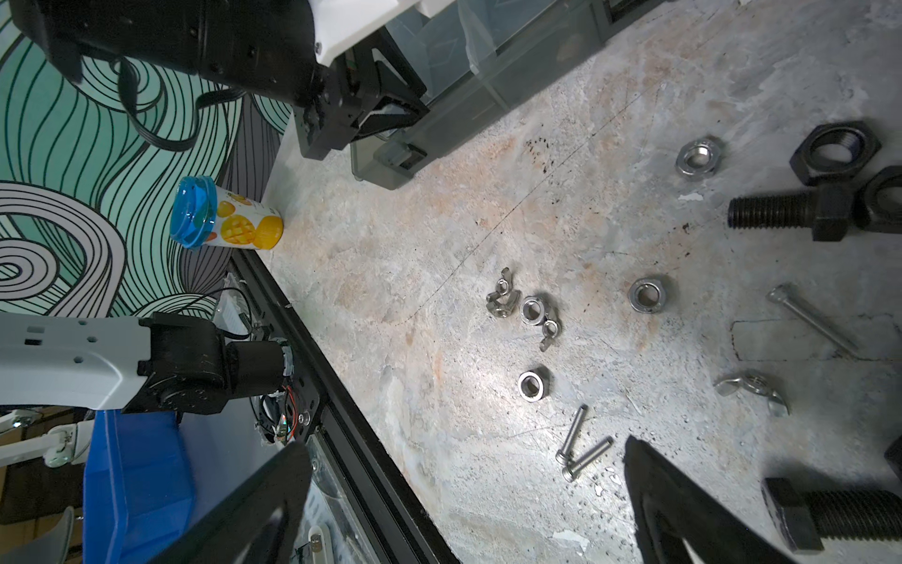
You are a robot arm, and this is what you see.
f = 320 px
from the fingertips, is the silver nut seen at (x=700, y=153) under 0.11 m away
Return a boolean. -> false
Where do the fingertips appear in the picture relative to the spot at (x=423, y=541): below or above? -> above
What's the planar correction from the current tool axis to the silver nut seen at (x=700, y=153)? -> right 0.137 m, up 0.067 m
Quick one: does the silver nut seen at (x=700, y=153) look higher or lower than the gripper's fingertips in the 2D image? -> higher
